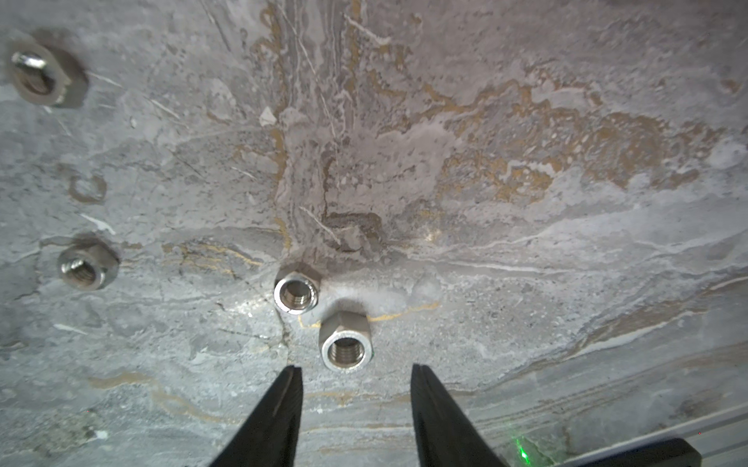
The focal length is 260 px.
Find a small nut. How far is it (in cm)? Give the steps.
Pixel: (87, 263)
Opposite edges: (86, 245), (91, 290)
Apparent size = √((91 - 86)² + (290 - 245)²) = 45 px
Actual size ≈ 1.8 cm
Depth = focal length × actual size / apparent size = 260 × 1.8 / 45 = 10.4 cm
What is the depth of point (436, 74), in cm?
9.7
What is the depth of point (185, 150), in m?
0.099
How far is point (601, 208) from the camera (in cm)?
12.0
